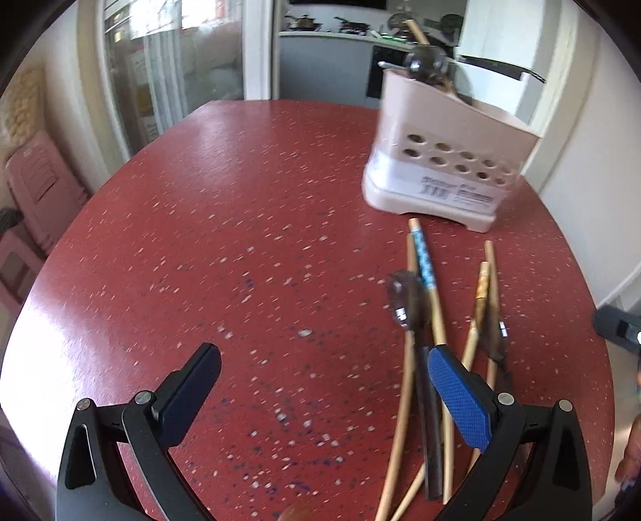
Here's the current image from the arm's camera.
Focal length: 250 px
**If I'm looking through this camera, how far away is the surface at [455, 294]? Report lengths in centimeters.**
18 centimeters

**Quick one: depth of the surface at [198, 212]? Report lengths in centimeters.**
22 centimeters

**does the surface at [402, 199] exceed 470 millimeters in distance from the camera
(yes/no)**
no

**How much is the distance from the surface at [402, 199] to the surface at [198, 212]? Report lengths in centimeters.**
20 centimeters

